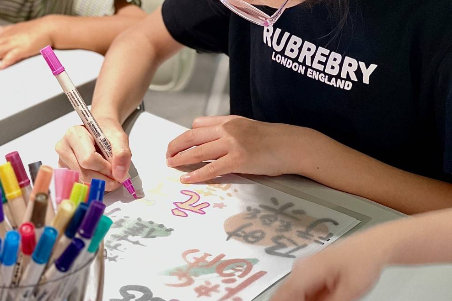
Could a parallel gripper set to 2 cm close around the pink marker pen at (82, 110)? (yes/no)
yes
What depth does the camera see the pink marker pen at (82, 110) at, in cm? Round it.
around 107 cm
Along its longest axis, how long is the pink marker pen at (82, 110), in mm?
around 139 mm
